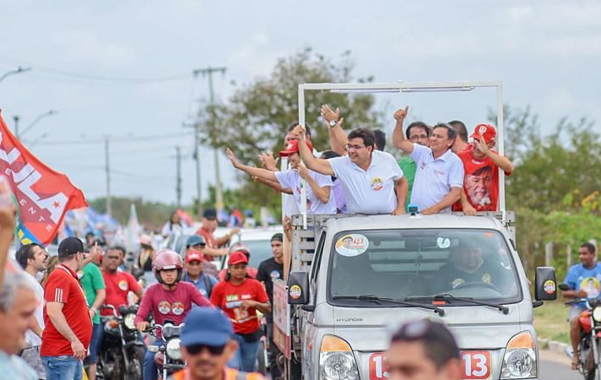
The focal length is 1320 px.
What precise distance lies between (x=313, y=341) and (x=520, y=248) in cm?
2597

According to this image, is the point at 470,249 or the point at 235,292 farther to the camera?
the point at 235,292

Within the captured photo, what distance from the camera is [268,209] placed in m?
56.4

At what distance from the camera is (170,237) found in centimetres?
2574

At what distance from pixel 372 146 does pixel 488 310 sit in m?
2.30

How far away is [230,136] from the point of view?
5188 cm

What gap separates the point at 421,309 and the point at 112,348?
6.70 metres

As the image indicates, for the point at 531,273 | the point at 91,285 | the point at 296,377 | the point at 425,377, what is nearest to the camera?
the point at 425,377

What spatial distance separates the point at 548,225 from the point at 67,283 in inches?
1014

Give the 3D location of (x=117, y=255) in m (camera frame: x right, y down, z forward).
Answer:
(-2.31, 0.83, 16.73)

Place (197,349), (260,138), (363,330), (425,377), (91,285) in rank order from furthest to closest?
(260,138), (91,285), (363,330), (197,349), (425,377)

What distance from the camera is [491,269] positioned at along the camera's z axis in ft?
36.4

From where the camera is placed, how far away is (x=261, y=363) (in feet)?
52.4

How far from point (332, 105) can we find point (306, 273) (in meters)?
37.9

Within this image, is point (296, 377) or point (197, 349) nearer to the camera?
point (197, 349)

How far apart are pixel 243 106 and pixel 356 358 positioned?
137ft

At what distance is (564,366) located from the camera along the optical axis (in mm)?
19898

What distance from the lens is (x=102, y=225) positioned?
5584 cm

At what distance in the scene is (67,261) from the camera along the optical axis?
11255 millimetres

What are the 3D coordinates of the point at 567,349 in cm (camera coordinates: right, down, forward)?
(409, 244, 2004)

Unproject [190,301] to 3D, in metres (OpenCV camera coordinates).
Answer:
(-1.12, 1.13, 13.40)

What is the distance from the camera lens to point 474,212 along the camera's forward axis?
1230 cm

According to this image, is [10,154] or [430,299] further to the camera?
[10,154]
